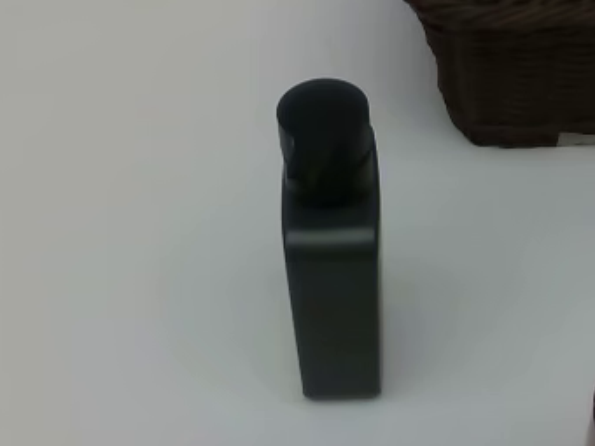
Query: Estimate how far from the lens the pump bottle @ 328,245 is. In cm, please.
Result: 35.3 cm.
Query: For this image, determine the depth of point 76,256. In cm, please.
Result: 50.0 cm.
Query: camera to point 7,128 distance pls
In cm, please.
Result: 56.5 cm.
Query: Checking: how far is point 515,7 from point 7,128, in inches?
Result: 10.6 in.
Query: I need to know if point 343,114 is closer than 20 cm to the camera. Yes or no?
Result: No.
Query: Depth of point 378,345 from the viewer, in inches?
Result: 15.7 in.
